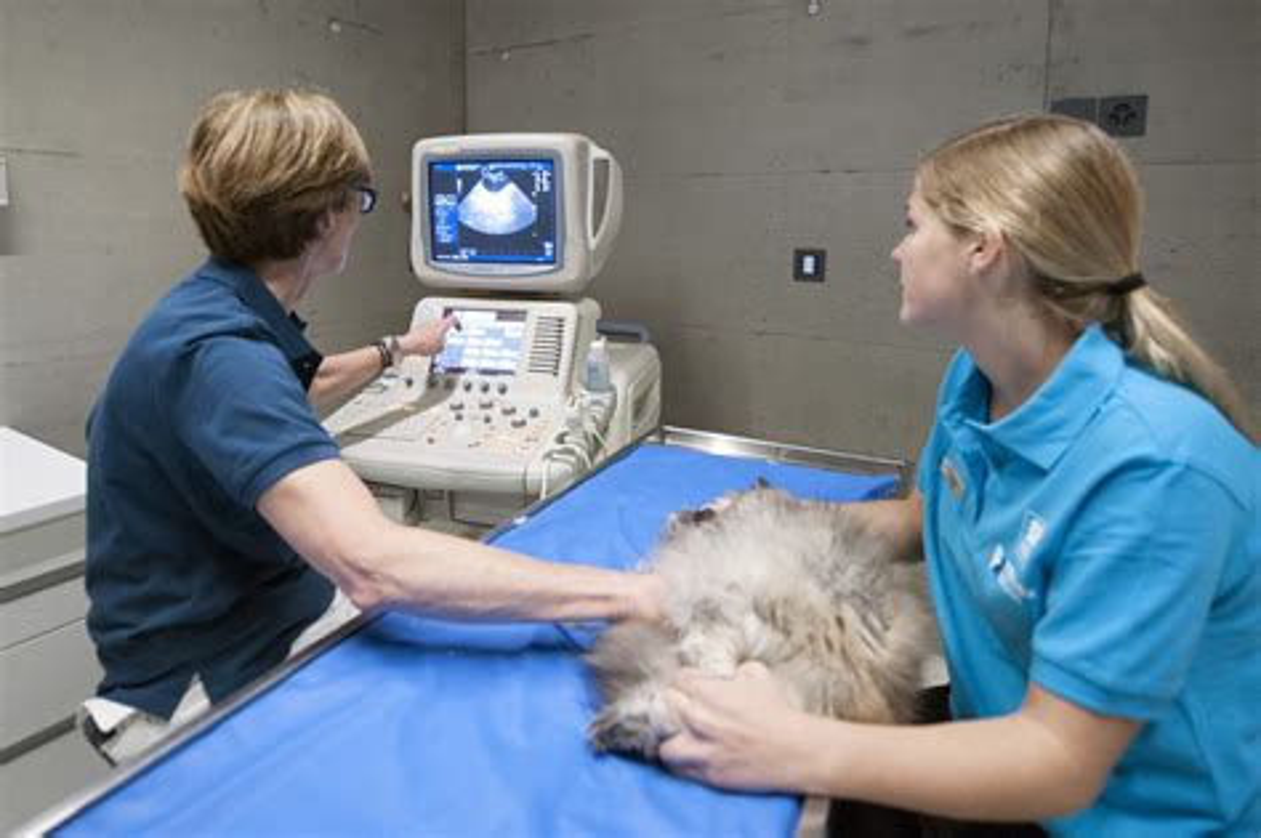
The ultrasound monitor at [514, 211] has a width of 0.3 meters.
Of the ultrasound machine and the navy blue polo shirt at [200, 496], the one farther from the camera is the ultrasound machine.
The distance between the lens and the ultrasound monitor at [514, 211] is 2.3 meters.
